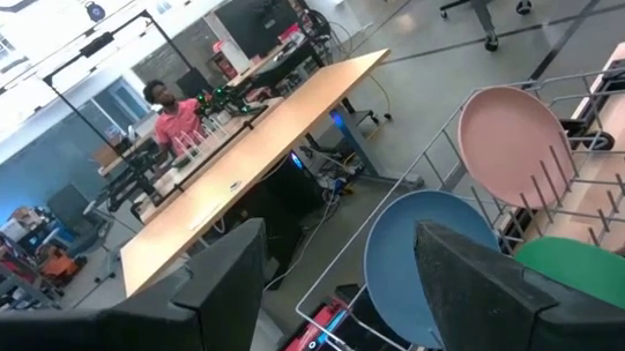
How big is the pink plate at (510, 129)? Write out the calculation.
True size: about 19.8 cm
Opposite edges: (468, 101), (562, 194)
Size in pixels = sqrt((562 - 468)^2 + (194 - 101)^2) = 132 px
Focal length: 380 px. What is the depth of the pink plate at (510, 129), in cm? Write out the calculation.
Distance = focal length * true size / size in pixels = 380 * 19.8 / 132 = 57.0 cm
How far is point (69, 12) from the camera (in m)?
3.662
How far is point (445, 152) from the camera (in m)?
2.356
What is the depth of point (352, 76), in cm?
207.1
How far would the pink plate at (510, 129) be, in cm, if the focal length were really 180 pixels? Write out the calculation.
Distance = focal length * true size / size in pixels = 180 * 19.8 / 132 = 27.0 cm
